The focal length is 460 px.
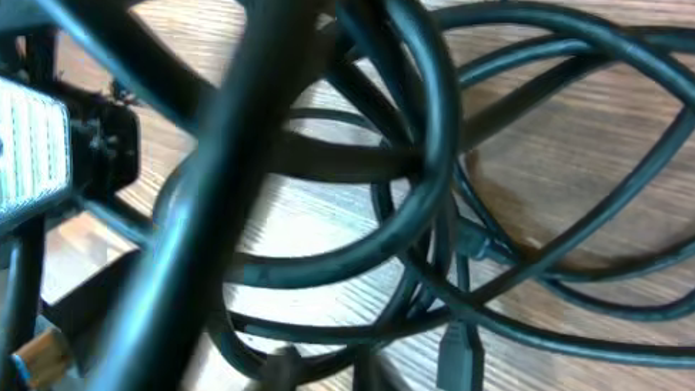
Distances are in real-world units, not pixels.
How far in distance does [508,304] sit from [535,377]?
0.121ft

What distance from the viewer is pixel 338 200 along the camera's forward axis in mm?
274

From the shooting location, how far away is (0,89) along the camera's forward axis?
0.258 ft

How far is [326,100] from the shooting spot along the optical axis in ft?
0.868

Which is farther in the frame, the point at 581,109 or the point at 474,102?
the point at 474,102

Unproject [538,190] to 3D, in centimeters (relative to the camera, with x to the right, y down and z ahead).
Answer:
(8.3, -0.2, 20.3)

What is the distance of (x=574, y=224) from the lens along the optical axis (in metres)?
0.197

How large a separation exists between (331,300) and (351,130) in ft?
0.361

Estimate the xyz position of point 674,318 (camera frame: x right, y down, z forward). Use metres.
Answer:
(0.124, 0.047, 0.179)

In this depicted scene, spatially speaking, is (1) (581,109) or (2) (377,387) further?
(1) (581,109)

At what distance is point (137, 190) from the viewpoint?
16.43 inches

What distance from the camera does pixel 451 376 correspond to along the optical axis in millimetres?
200

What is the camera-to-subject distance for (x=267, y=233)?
1.047 feet

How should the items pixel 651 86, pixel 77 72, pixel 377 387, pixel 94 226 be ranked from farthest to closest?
pixel 94 226 → pixel 77 72 → pixel 651 86 → pixel 377 387

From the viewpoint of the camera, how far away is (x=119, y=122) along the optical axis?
8.8cm

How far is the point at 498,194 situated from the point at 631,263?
0.059 m

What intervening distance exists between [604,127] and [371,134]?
11.2cm

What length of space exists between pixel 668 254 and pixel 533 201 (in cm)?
5.3

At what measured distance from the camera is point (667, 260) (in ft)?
0.581

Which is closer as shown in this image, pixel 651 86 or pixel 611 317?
pixel 651 86

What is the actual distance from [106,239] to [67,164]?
18.10 inches

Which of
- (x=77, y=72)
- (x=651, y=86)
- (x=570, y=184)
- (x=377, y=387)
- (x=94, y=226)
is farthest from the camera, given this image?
(x=94, y=226)

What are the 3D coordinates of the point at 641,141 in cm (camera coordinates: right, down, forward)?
(11.0, -2.0, 17.7)
